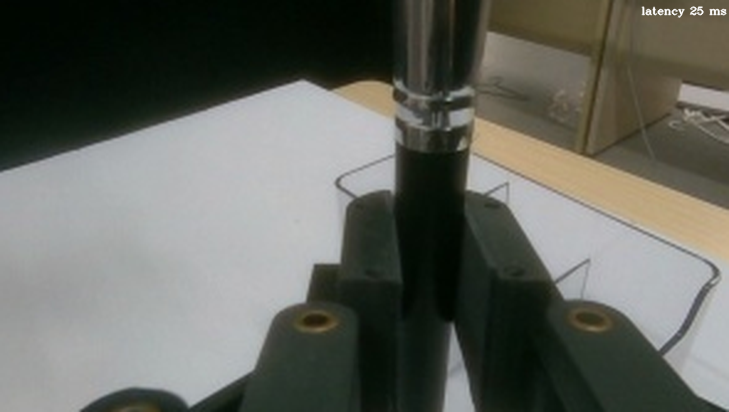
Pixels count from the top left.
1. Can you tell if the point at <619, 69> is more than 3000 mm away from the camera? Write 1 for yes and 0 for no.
0
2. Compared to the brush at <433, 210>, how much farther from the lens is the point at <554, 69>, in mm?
About 2008 mm
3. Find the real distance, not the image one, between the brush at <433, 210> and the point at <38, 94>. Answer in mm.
About 753 mm
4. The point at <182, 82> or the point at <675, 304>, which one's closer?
The point at <675, 304>
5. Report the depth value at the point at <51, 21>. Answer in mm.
About 662 mm
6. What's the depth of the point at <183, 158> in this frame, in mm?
About 462 mm
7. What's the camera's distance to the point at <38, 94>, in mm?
About 684 mm
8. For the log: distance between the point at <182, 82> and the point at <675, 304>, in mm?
About 783 mm
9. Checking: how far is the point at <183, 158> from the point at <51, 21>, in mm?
About 360 mm
